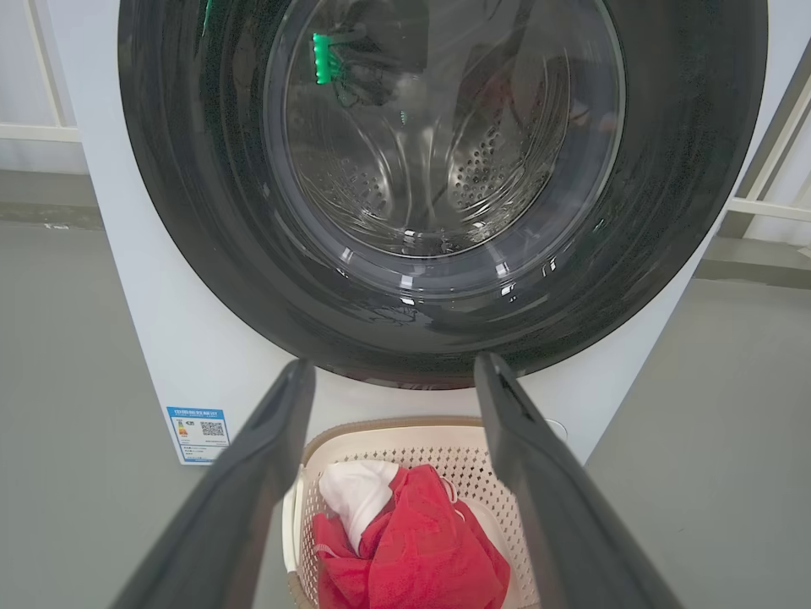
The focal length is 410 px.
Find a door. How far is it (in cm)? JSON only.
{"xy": [441, 321], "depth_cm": 40.7}
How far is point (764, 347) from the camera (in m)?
0.949
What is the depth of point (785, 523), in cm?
54.9
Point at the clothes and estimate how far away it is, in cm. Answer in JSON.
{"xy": [416, 559], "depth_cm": 35.6}
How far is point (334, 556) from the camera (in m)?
0.396
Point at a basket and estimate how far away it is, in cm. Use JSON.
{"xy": [450, 445], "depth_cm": 51.2}
